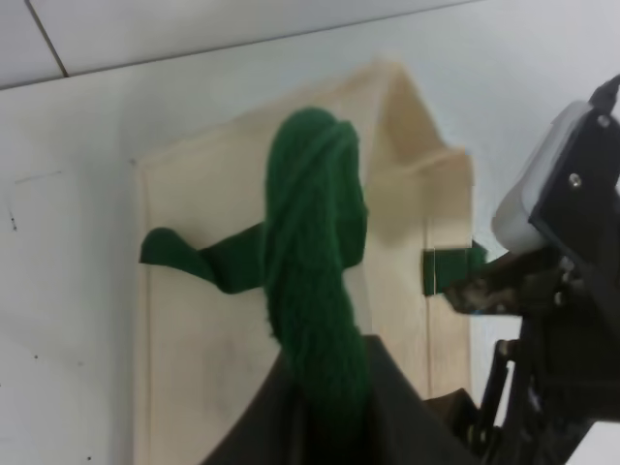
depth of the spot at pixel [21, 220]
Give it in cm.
44.0
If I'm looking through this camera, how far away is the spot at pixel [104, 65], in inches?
18.6
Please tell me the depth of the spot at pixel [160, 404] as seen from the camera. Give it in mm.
420
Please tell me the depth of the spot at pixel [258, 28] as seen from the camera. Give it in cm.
48.8
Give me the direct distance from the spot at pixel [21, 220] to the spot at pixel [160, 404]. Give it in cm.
17.1
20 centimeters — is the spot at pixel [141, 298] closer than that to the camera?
no
